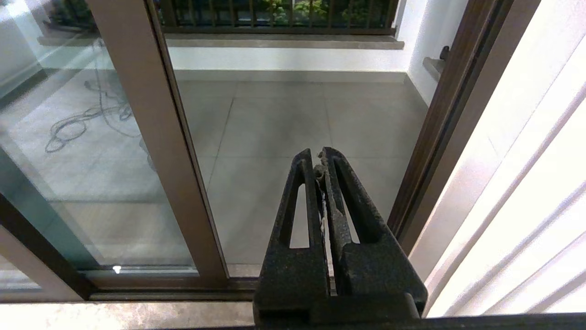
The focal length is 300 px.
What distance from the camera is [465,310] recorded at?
2.286 feet

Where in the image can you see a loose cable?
(77, 124)

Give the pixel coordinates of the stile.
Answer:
[151, 137]
